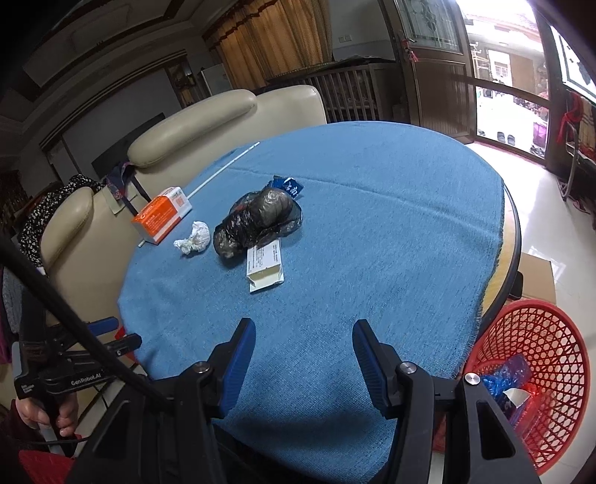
From the camera's point of view, is the spot at x=202, y=366 or the spot at x=467, y=167 farther away?
Answer:
the spot at x=467, y=167
Determine whether the spot at x=205, y=334 is located at a distance greater than 49 cm from the camera.
Answer:
no
Tell me the distance from the viewpoint to the spot at x=176, y=97.
Answer:
310.4 cm
At what distance from the camera does the spot at x=290, y=297 appear?
Answer:
25.2 cm
Work out how far the spot at x=355, y=226 is from the camera's viewpoint.
Answer:
30.3 cm
Under 20 cm from the camera, the spot at x=463, y=187?
Answer:
no
Distance, the spot at x=463, y=187 to the spot at x=290, y=297?
Answer:
33.5 cm
